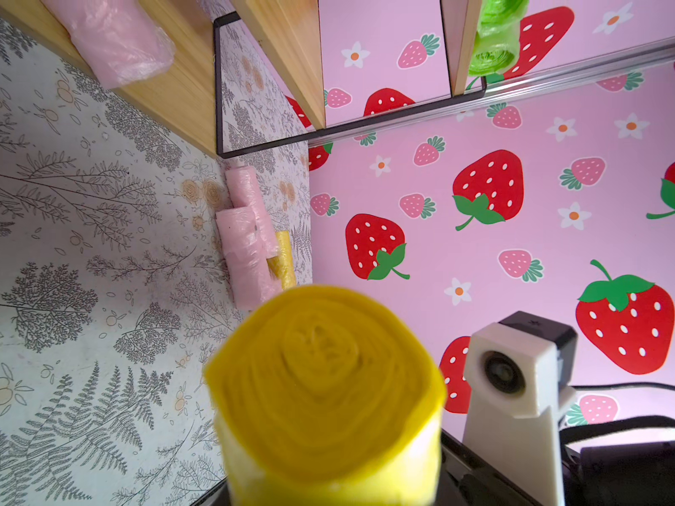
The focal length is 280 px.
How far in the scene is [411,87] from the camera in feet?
2.355

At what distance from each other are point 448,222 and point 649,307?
16.82 inches

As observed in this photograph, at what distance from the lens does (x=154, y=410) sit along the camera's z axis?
289 mm

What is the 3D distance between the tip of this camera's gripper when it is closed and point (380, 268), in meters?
0.657

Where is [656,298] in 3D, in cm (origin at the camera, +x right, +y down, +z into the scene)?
(65.2, 8.8, 55.8)

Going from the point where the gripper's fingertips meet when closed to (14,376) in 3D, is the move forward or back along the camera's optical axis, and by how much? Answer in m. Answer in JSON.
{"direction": "forward", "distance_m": 0.105}

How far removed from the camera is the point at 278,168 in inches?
24.19

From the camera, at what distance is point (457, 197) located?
715 millimetres

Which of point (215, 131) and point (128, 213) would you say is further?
point (215, 131)

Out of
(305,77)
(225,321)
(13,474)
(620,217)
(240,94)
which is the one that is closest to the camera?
(13,474)

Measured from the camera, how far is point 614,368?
559mm

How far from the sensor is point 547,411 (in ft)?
0.386

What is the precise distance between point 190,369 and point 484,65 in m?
0.458

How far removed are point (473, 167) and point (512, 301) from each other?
322 mm

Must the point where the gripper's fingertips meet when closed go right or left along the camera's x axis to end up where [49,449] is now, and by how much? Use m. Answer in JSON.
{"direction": "left", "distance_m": 0.216}

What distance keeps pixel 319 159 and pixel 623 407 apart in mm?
886

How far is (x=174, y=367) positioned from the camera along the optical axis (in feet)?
1.043

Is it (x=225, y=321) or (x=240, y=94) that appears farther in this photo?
(x=240, y=94)

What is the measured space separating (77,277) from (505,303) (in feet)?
2.399

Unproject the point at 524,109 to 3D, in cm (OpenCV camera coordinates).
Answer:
(46.7, -33.4, 70.4)

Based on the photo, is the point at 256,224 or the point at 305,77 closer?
the point at 305,77

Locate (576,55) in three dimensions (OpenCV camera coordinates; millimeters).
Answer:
(540, -416, 641)

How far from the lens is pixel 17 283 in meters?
0.207

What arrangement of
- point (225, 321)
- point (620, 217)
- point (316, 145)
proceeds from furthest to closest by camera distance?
1. point (316, 145)
2. point (620, 217)
3. point (225, 321)

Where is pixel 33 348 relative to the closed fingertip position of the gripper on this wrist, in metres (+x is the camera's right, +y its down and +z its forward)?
(-0.224, 0.012, 0.116)

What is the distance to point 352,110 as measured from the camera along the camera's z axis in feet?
2.571

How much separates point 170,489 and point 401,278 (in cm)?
57.1
